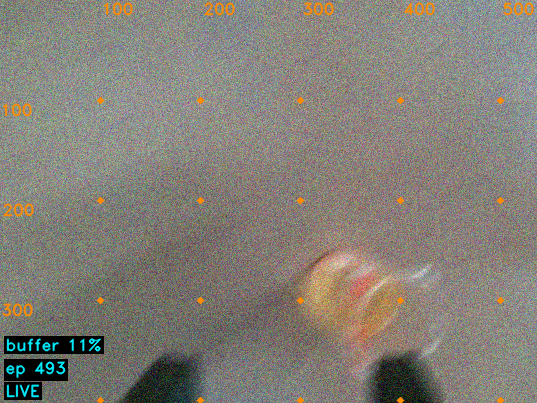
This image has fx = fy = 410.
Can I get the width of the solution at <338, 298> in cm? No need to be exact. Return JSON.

{"answer_cm": 8}

